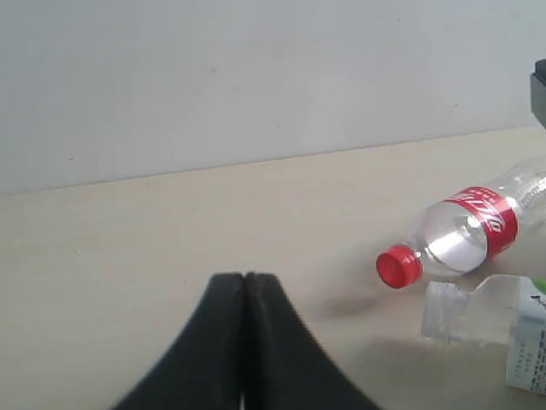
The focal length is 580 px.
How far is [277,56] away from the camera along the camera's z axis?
66.3cm

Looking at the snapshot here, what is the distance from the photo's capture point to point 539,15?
73.1 cm

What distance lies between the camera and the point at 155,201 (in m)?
0.642

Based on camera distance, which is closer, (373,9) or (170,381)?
(170,381)

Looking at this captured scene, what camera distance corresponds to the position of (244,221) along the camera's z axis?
59.7 centimetres

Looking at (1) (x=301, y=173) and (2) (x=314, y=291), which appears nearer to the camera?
(2) (x=314, y=291)

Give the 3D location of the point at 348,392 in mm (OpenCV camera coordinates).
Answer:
(10, 24, 78)

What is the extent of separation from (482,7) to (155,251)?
0.486m

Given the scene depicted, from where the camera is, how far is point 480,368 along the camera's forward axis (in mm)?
413

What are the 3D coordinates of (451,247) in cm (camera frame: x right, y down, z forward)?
(14.4, 3.3, 48.1)

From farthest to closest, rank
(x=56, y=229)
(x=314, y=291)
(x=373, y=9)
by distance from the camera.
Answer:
(x=373, y=9) > (x=56, y=229) > (x=314, y=291)

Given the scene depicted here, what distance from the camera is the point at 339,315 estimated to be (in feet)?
1.519

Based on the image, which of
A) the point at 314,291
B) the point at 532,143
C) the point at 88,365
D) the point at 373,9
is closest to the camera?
the point at 88,365

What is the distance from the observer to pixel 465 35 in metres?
0.717

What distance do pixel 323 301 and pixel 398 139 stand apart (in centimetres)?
35.9

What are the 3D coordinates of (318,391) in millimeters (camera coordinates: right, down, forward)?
(6, 24, 77)

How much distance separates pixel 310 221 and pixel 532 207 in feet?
0.663

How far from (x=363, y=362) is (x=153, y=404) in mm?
364

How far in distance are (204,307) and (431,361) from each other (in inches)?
13.88

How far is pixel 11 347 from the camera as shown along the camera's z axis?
0.436 m

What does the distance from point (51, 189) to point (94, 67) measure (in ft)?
0.523

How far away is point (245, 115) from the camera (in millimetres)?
692
